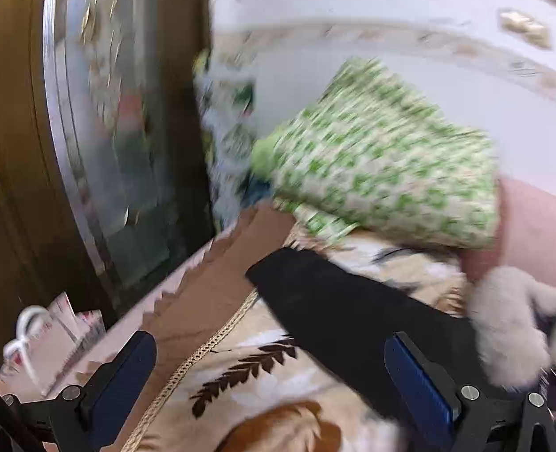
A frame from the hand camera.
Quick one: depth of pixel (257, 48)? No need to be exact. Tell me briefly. Looks like 816 mm.
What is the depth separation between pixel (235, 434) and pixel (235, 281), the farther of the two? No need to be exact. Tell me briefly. Estimated 236 mm.
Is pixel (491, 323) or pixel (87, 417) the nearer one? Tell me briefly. Pixel (87, 417), by the look of it.
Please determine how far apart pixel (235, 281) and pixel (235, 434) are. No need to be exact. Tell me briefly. ~271 mm
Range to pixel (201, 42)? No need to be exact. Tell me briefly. About 780 mm from the camera.
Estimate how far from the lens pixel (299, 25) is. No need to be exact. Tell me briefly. Depth: 722 mm.
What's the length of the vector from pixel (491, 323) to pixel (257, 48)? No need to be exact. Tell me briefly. Approximately 1011 mm.
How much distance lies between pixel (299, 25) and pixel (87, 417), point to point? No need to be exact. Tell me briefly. approx 994 mm
